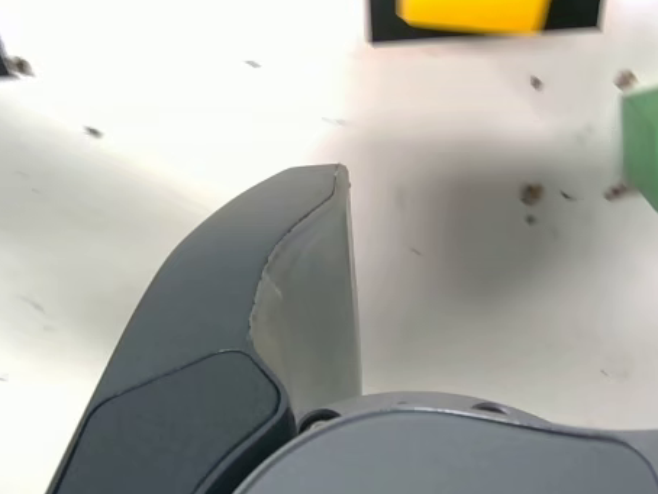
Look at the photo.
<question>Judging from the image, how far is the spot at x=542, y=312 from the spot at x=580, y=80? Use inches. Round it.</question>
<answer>Best guess: 5 inches.</answer>
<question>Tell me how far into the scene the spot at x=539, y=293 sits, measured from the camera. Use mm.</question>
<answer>Around 305 millimetres.</answer>
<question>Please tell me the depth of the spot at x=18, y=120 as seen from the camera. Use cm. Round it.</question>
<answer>Maybe 28 centimetres.</answer>
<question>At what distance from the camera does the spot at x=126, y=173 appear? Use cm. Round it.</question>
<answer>29 centimetres or so.</answer>
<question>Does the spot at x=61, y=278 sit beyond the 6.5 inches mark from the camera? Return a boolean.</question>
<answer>true</answer>
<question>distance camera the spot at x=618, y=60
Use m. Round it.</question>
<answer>Depth: 0.24 metres.</answer>
